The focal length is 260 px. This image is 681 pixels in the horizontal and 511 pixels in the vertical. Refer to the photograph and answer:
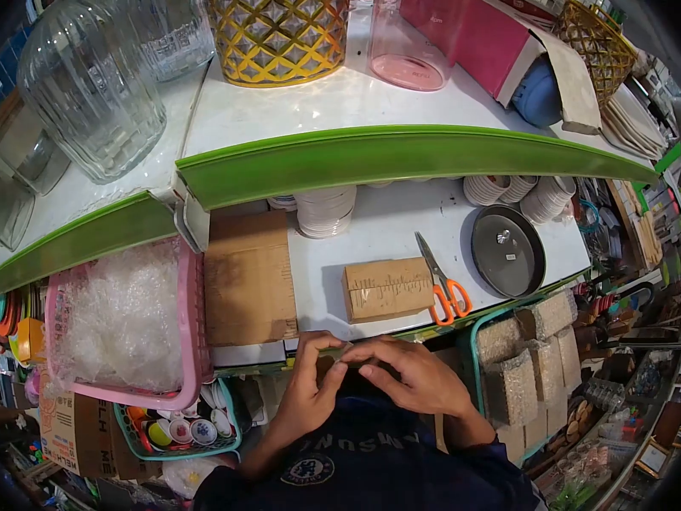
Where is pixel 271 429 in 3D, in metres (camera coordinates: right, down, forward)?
(-0.086, 0.221, 0.269)

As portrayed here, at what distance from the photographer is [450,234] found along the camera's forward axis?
1.686 feet

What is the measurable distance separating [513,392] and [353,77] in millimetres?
575

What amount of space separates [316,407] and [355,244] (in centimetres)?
31.5

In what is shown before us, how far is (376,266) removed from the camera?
389 millimetres

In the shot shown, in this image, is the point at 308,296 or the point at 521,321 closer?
the point at 308,296

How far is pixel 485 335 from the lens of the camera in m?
0.515

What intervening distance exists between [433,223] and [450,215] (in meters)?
0.052

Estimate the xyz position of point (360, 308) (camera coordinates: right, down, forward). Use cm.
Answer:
(2.9, 7.6, 37.0)

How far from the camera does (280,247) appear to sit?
44.7 cm

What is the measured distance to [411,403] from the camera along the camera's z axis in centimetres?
23.0

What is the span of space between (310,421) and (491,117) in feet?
1.117

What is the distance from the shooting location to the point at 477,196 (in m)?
0.521

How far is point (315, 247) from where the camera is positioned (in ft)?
1.592

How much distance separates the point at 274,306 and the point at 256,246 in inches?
4.49

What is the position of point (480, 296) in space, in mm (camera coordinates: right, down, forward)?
(284, 82, 470)

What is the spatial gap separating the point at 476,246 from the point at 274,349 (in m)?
0.456

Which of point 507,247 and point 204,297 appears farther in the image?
point 507,247

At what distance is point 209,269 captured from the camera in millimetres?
427

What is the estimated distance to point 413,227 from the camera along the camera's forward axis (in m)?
0.514
